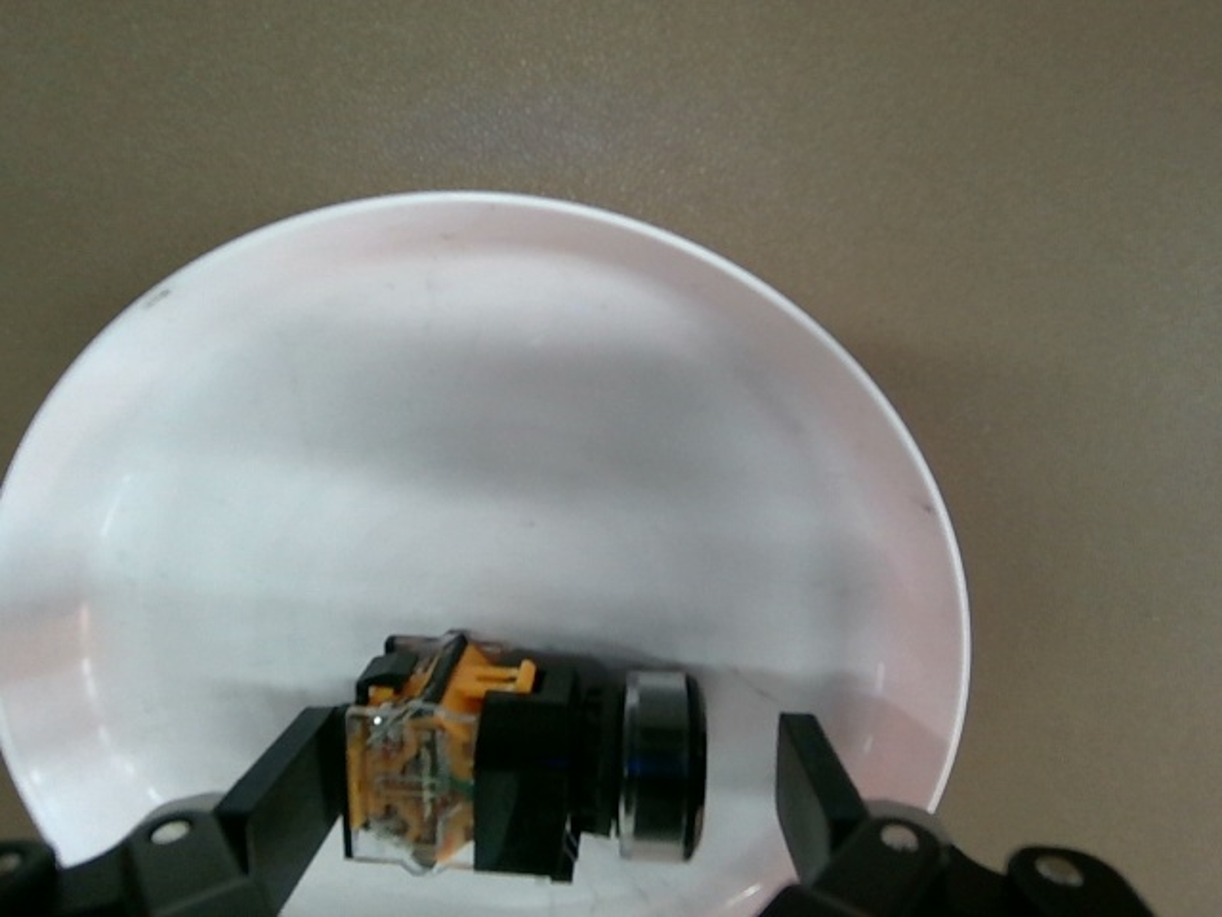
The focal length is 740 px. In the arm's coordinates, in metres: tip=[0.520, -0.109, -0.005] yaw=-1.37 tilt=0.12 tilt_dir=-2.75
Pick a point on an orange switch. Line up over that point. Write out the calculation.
Orange switch: pixel (501, 761)
Going straight down, the gripper lands at: (566, 730)
Error right in the image ≈ -0.011 m
Error up in the image ≈ 0.013 m, after correcting for the viewing angle (in raw pixels, the point is below the landing spot)
Image right, in the arm's axes = (cos(yaw), sin(yaw)) = (cos(-1.37), sin(-1.37)) = (0.199, -0.980)
Image up, in the arm's axes = (-sin(yaw), cos(yaw)) = (0.980, 0.199)
Move = error right × image right + error up × image up = -0.011 × (0.199, -0.980) + 0.013 × (0.980, 0.199) = (0.011, 0.013) m
New position = tip + move = (0.520, -0.109) + (0.011, 0.013) = (0.531, -0.096) m
Distance to move = √(0.011² + 0.013²) = 0.017 m
Already lined up (within 0.02 m)? 0.017 < 0.02, so yes
